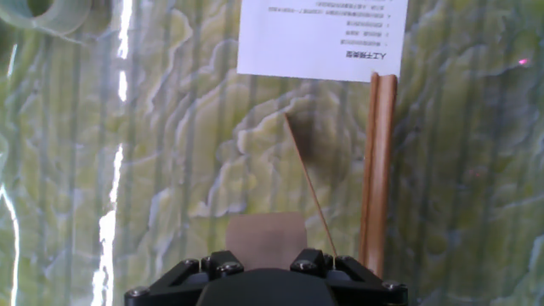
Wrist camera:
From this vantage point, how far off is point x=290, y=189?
Looks like 510 mm.
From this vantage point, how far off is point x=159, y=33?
Looks like 501 mm.
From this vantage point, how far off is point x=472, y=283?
Looks like 508 mm.
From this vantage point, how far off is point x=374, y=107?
Looks like 252 mm.
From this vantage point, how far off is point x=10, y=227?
Looks like 536 mm.
